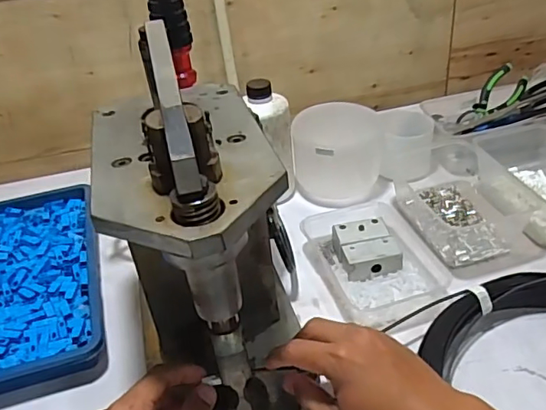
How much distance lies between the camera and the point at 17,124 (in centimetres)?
89.5

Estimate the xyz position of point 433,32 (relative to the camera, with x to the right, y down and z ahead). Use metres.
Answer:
(0.315, -0.335, 1.011)

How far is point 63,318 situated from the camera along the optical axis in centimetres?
55.7

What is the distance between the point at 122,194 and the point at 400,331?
311 mm

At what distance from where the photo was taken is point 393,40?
3.268ft

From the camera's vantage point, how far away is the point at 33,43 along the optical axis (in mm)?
842

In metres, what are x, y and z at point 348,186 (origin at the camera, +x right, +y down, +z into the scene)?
(0.104, -0.025, 0.706)

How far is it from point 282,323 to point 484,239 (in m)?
0.269

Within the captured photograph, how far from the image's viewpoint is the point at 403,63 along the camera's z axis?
103.1 cm

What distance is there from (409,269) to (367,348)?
0.758 ft

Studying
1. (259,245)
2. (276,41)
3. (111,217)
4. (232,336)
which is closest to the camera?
(111,217)

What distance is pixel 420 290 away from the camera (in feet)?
1.830

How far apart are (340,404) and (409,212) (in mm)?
353

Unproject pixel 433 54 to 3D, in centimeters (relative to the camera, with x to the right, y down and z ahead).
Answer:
(32.3, -30.1, 103.8)

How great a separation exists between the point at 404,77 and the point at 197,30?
0.419 meters

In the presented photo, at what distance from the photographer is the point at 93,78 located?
0.900 m

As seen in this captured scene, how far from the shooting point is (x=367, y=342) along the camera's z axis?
0.378 meters

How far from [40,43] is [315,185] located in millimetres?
496

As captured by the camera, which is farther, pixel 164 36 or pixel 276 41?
pixel 276 41

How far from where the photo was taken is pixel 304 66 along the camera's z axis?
982 millimetres

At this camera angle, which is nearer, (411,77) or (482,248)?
(482,248)

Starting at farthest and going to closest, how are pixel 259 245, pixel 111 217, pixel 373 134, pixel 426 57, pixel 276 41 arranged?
pixel 426 57, pixel 276 41, pixel 373 134, pixel 259 245, pixel 111 217
